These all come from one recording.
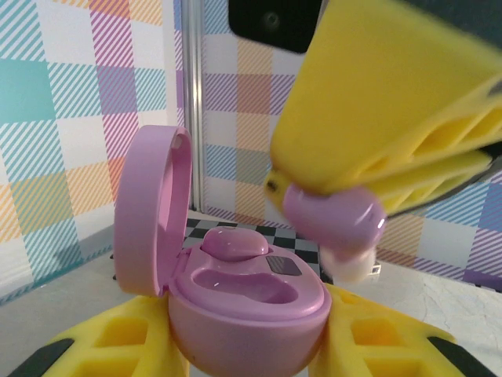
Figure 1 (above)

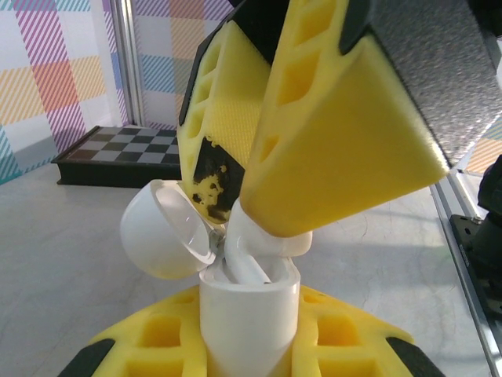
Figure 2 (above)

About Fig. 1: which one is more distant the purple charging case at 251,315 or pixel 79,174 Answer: Pixel 79,174.
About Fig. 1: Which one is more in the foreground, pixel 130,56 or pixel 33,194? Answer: Pixel 33,194.
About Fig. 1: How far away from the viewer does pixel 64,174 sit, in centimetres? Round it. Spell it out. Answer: Fifty-four centimetres.
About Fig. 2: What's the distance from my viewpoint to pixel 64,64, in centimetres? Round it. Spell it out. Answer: Sixty-three centimetres.
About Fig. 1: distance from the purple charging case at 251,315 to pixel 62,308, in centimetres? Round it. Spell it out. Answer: Fifty centimetres.
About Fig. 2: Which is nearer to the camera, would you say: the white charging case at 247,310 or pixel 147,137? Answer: The white charging case at 247,310.
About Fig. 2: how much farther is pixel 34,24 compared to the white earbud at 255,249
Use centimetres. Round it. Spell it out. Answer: Forty-nine centimetres.
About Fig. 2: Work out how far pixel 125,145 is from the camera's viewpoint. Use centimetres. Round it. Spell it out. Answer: Fifty-eight centimetres.
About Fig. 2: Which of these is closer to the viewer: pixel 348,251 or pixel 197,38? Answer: Pixel 348,251.
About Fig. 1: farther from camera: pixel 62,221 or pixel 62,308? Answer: Pixel 62,221.
